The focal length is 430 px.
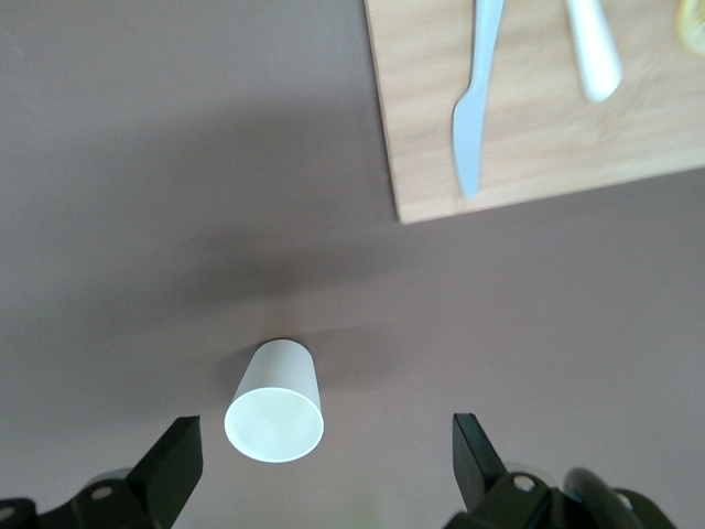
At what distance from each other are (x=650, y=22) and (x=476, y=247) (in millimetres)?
198

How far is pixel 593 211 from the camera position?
1.180 ft

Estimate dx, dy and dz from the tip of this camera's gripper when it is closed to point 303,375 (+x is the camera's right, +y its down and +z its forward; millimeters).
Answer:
(-31, 29, 183)

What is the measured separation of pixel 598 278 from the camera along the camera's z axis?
38.7cm

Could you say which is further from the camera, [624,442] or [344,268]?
[624,442]

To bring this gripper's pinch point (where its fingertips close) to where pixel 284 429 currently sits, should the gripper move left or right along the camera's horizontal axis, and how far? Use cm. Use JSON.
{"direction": "left", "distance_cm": 4.6}

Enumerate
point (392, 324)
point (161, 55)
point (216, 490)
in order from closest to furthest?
point (161, 55) < point (392, 324) < point (216, 490)

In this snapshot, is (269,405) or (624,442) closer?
(269,405)

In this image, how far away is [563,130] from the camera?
0.32m

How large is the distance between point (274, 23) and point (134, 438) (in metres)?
0.41

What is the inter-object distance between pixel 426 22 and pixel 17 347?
1.428ft

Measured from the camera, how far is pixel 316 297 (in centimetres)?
37.7

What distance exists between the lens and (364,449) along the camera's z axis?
17.90 inches

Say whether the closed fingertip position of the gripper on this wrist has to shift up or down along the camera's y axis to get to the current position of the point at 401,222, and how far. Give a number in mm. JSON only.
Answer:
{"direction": "up", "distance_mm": 95}

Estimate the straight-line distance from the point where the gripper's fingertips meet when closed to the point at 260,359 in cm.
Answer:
21.2

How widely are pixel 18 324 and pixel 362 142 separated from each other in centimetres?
33.8

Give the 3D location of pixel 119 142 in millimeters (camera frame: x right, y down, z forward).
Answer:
(-175, -92, 315)

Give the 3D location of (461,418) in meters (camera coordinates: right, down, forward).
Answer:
(0.035, 0.051, 0.141)

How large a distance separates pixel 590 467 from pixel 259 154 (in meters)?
0.50

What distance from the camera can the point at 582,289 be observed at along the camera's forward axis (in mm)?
390

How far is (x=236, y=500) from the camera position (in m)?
0.47

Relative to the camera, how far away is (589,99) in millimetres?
312

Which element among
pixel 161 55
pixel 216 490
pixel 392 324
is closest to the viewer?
pixel 161 55

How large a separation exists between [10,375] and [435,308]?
0.40m

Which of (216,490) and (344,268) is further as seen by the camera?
(216,490)

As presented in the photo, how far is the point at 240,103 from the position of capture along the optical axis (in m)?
0.31

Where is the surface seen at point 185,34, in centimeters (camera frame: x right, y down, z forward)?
(-11.6, -15.9, 28.9)
